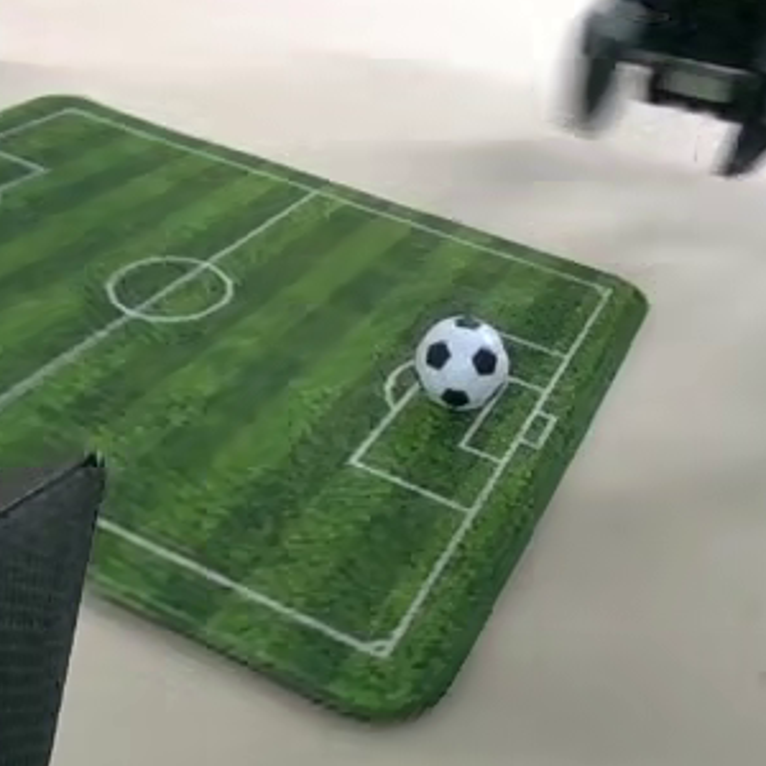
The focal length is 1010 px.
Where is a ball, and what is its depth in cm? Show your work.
Location: (463, 363)
Opposite edges: (414, 363), (509, 363)
Apparent size = 509 - 414 = 95 px
True size ~ 2.3 cm
Distance = focal length * true size / apparent size = 1010 * 2.3 / 95 = 24.5 cm
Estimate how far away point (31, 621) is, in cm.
8.2
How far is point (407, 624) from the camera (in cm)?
18.8
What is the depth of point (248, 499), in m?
0.212
